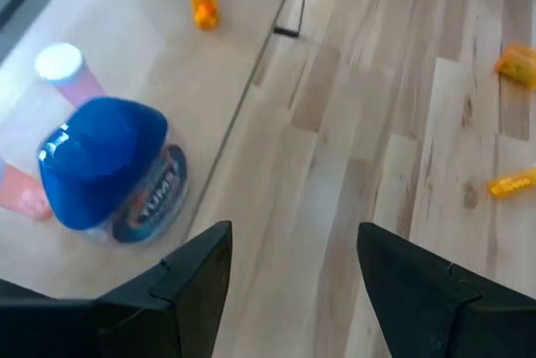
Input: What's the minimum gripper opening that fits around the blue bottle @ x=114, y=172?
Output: To fit around the blue bottle @ x=114, y=172, the fingers should spread 8.4 cm.
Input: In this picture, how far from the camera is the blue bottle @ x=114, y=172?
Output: The blue bottle @ x=114, y=172 sits 13.8 cm from the camera.
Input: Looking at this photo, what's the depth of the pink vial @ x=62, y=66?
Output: The pink vial @ x=62, y=66 appears at a camera distance of 18.6 cm.
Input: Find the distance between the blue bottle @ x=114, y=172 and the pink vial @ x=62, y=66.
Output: The direct distance between the blue bottle @ x=114, y=172 and the pink vial @ x=62, y=66 works out to 9.6 cm.
